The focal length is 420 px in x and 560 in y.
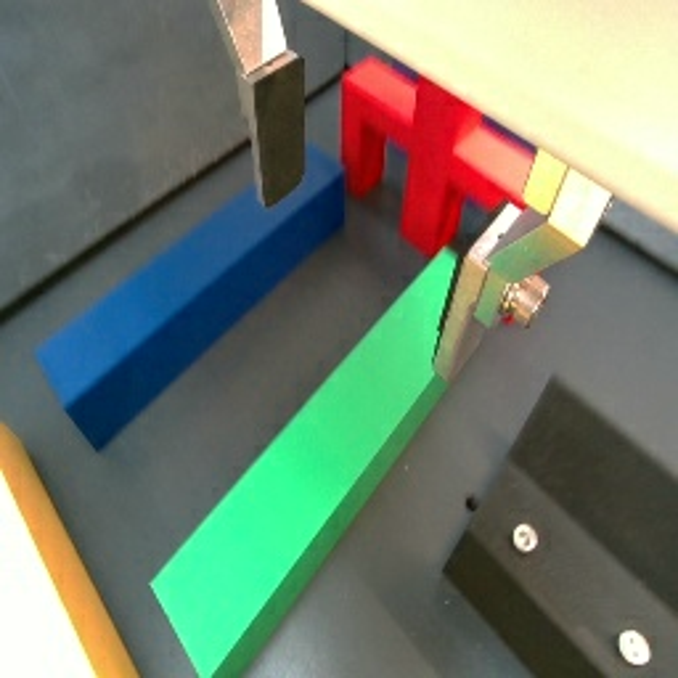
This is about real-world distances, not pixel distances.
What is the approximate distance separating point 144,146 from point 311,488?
0.787 ft

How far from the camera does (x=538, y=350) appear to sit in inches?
10.13

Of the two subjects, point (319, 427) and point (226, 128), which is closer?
point (319, 427)

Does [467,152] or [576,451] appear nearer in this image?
[576,451]

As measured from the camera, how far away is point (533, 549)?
19.5 centimetres

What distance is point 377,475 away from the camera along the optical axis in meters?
0.208

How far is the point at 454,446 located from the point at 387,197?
0.164 metres

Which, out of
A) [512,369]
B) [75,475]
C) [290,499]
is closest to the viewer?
[290,499]

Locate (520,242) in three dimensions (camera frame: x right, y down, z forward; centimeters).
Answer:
(4.8, -1.9, 10.5)

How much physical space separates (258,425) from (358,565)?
79 mm

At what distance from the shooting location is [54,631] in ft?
0.450

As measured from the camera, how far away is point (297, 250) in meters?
0.283

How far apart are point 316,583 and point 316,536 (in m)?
0.034

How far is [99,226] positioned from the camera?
0.958 feet

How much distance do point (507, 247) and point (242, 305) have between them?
188 millimetres

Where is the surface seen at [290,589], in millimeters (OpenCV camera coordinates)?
(-17, 79, 175)

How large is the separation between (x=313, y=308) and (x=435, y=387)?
0.093 m

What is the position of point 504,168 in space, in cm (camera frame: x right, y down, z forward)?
(9.8, -7.4, 23.3)

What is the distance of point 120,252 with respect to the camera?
0.977ft

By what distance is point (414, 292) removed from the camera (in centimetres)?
23.1

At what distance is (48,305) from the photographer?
275 mm

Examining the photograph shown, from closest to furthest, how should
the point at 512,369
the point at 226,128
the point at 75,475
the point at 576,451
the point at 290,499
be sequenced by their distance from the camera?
the point at 290,499, the point at 576,451, the point at 75,475, the point at 512,369, the point at 226,128
